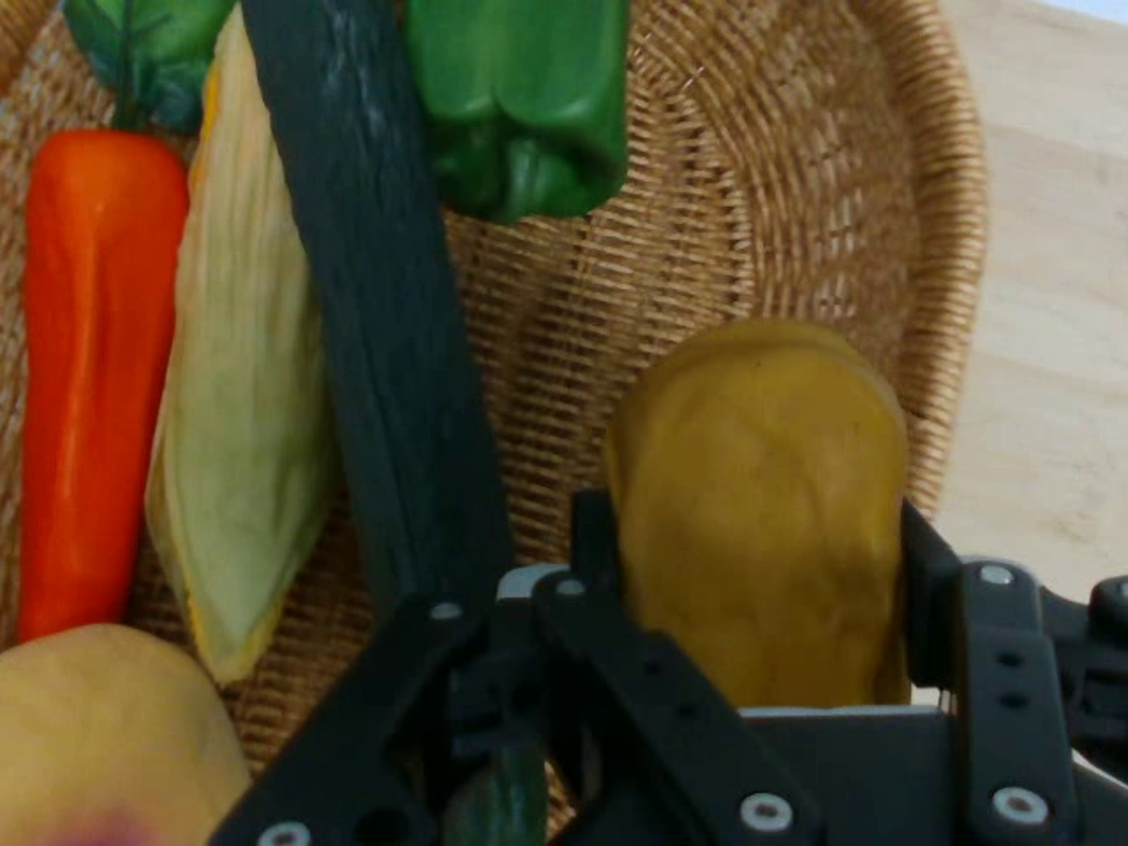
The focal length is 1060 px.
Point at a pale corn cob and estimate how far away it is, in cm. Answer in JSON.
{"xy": [247, 441], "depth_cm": 27.6}
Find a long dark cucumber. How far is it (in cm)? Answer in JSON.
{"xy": [388, 351], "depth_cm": 25.2}
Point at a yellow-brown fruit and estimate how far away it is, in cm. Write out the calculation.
Location: (756, 474)
Edges: (615, 512), (901, 512)
Apparent size = 901 − 615 = 286 px
True size ≈ 4.4 cm
Distance from the camera = focal length × true size ÷ apparent size = 1060 × 4.4 ÷ 286 = 16.3 cm
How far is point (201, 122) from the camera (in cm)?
30.5
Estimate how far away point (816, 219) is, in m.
0.308
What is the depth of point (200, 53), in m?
0.297
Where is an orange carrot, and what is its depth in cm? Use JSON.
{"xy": [97, 371], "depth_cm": 28.8}
